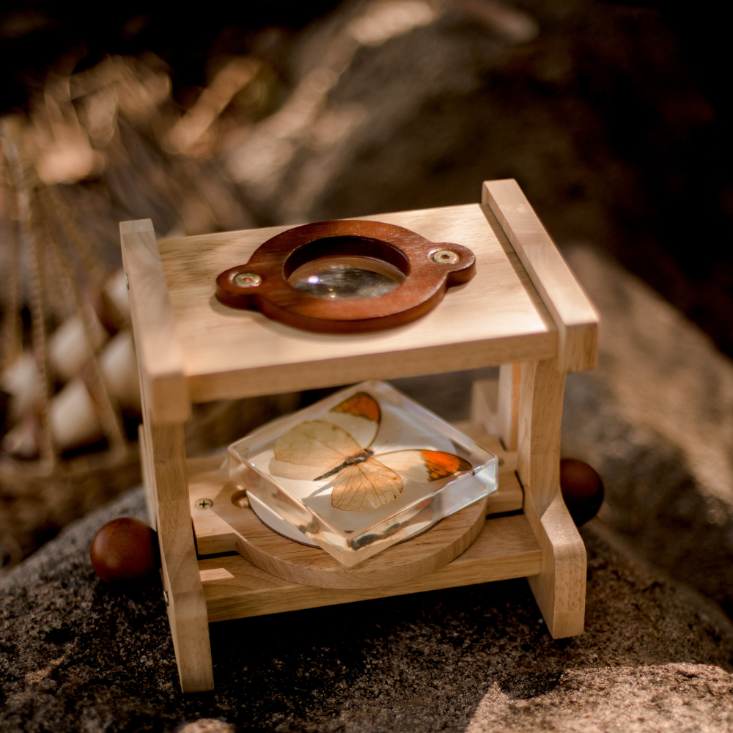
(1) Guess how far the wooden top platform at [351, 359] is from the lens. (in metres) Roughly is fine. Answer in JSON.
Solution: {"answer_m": 0.36}
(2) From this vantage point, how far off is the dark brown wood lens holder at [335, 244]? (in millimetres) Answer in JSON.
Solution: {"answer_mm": 411}
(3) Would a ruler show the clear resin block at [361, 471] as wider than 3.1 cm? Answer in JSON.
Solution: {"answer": true}
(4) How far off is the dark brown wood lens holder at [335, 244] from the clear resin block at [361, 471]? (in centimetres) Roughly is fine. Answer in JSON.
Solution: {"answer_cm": 8}
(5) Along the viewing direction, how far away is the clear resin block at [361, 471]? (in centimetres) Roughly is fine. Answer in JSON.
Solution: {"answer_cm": 42}
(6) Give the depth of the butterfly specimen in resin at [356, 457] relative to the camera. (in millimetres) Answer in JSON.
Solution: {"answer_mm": 432}
